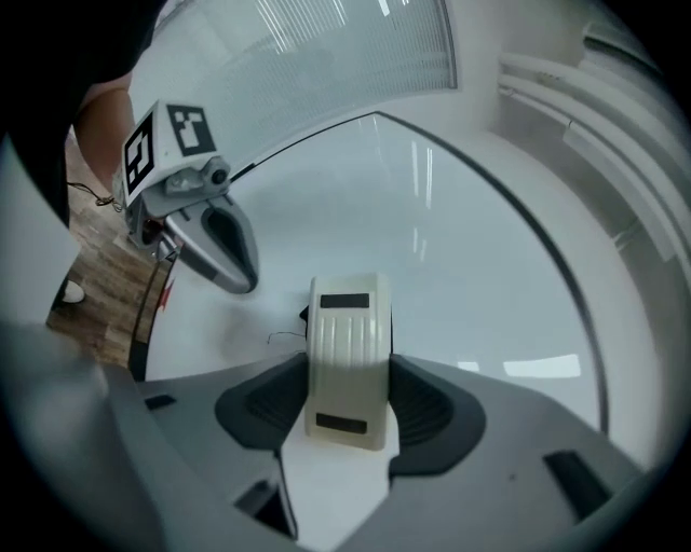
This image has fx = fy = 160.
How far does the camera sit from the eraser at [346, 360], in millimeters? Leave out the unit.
87
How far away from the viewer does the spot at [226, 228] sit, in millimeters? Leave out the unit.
158
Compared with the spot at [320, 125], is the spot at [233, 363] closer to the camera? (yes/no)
Yes.
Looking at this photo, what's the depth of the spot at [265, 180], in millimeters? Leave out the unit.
425
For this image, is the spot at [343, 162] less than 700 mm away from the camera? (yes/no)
Yes.
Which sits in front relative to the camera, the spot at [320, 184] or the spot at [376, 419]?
spot at [376, 419]
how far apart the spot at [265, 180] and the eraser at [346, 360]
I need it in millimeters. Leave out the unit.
539
